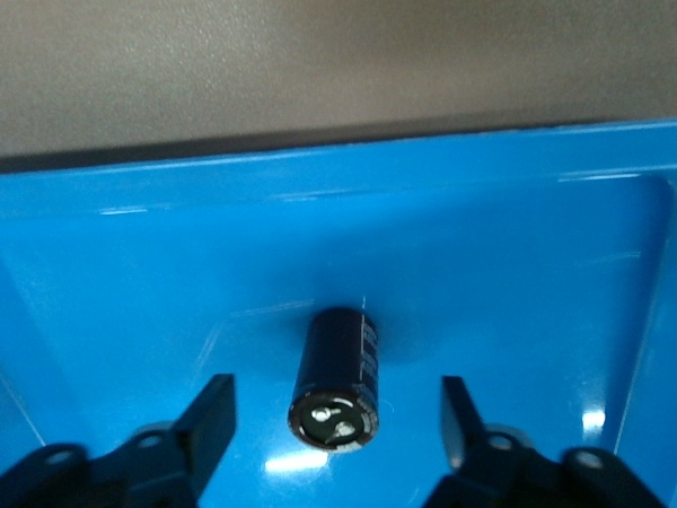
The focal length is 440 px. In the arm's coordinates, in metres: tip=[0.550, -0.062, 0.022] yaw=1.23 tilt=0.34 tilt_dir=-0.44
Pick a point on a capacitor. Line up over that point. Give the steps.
Capacitor: pixel (336, 374)
Where the gripper would land: (337, 407)
Offset right in the picture ~ 0.002 m
Offset up in the picture ~ 0.025 m
Picture right, in the arm's axes = (cos(yaw), sin(yaw)) = (cos(1.23), sin(1.23)) = (0.334, 0.942)
Picture up, in the arm's axes = (-sin(yaw), cos(yaw)) = (-0.942, 0.334)
Move = offset right * picture right + offset up * picture up = 0.002 * (0.334, 0.942) + 0.025 * (-0.942, 0.334) = (-0.023, 0.010) m
Goal = tip + move = (0.550, -0.062) + (-0.023, 0.010) = (0.527, -0.052) m
Distance to move = sqrt((-0.023)**2 + 0.010**2) = 0.025 m
Lined up before the move (within 0.02 m)? 0.025 >= 0.02, so no
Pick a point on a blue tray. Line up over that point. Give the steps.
Blue tray: pixel (451, 226)
Where the gripper would land: (337, 407)
Offset right in the picture ~ 0.044 m
Offset up in the picture ~ 0.062 m
Picture right, in the arm's axes = (cos(yaw), sin(yaw)) = (cos(1.23), sin(1.23)) = (0.334, 0.942)
Picture up, in the arm's axes = (-sin(yaw), cos(yaw)) = (-0.942, 0.334)
Move = offset right * picture right + offset up * picture up = 0.044 * (0.334, 0.942) + 0.062 * (-0.942, 0.334) = (-0.044, 0.062) m
Goal = tip + move = (0.550, -0.062) + (-0.044, 0.062) = (0.506, 0.000) m
Distance to move = sqrt((-0.044)**2 + 0.062**2) = 0.076 m
Lined up before the move (within 0.02 m)? 0.076 >= 0.02, so no
